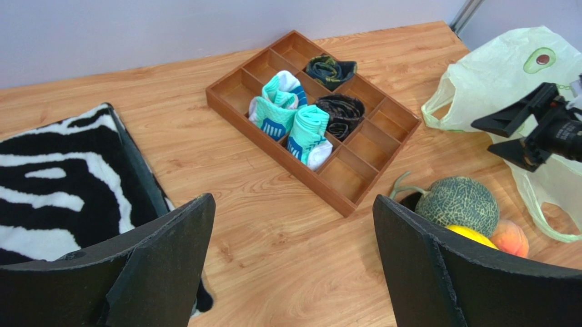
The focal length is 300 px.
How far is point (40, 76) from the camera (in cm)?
53.2
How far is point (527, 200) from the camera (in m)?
0.58
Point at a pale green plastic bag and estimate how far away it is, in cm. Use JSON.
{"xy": [528, 58], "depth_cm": 64.3}
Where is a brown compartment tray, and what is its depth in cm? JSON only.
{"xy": [342, 180], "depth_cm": 55.3}
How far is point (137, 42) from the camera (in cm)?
55.0
